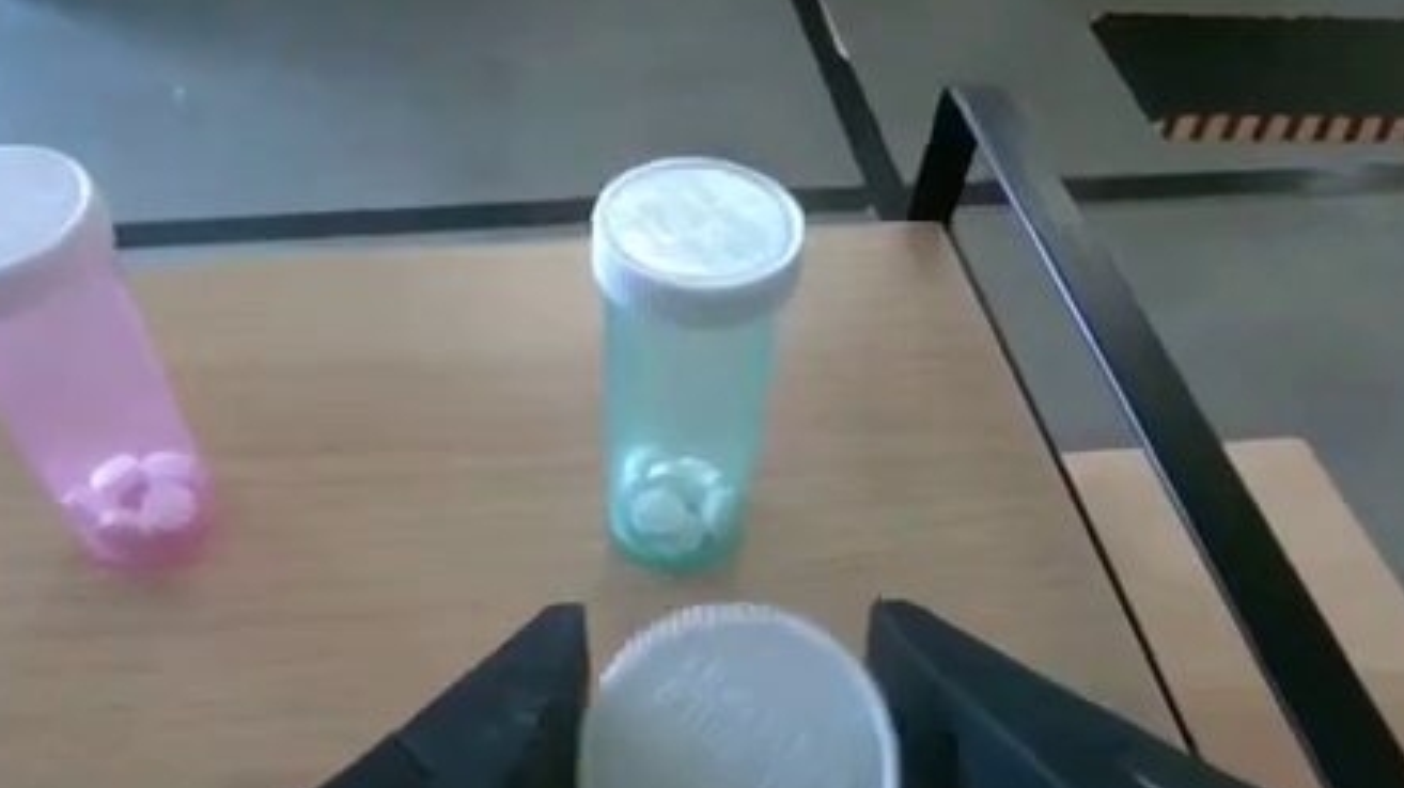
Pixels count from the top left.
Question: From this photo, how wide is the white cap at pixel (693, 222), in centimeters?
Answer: 2.5 centimeters

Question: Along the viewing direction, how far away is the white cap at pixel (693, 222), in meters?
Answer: 0.127 meters

